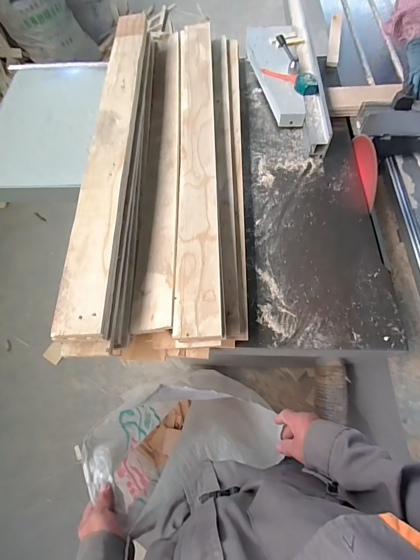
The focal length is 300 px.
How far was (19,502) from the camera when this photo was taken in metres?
1.263

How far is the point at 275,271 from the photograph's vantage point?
27.91 inches

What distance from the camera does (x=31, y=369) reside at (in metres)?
1.494

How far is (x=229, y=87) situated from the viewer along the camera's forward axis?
3.151 feet

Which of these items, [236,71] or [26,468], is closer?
[236,71]

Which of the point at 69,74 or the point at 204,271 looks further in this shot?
the point at 69,74

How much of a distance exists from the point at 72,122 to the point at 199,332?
100.7 cm

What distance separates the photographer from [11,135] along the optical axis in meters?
1.033

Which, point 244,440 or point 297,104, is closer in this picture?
point 244,440

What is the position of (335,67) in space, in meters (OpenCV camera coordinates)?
(0.438, -0.741, 1.045)

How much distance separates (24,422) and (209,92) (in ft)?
5.179

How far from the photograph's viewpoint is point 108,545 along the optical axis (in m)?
0.451

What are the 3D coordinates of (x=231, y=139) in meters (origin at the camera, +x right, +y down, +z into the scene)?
(0.060, -0.403, 0.857)

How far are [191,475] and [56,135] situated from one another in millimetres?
1140

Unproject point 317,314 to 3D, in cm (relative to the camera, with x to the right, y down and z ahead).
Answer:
(23.7, 7.5, 65.9)

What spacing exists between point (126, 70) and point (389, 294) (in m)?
0.947

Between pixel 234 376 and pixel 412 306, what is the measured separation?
2.671 ft

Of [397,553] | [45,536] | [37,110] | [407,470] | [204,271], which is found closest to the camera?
[397,553]

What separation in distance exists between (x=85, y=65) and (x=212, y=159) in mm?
944

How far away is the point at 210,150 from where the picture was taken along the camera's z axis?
2.555 ft

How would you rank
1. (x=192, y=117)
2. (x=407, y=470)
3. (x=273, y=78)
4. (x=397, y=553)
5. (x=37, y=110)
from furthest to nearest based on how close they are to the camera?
(x=37, y=110)
(x=273, y=78)
(x=192, y=117)
(x=407, y=470)
(x=397, y=553)

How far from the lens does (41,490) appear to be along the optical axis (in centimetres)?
129.6

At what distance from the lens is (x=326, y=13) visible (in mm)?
1188
